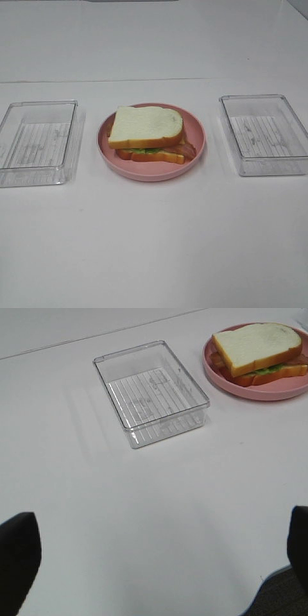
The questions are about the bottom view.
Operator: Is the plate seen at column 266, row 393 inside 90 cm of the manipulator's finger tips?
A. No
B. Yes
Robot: B
